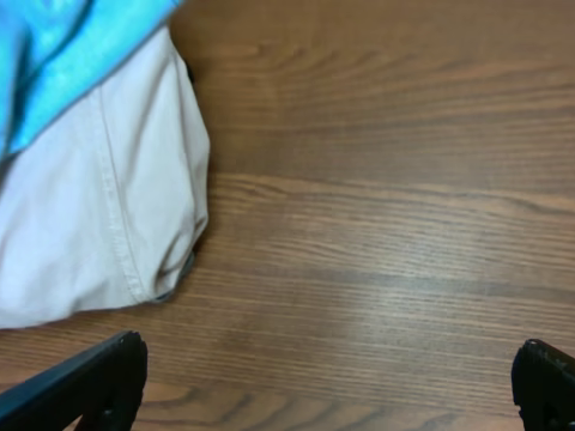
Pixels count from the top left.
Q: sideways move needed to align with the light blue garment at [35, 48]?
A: 0.169 m to the left.
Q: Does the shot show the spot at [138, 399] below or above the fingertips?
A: Below.
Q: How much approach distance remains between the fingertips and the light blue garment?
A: 0.167 m.
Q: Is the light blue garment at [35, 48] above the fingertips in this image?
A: Yes.
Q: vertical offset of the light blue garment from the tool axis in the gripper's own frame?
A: 0.062 m up.
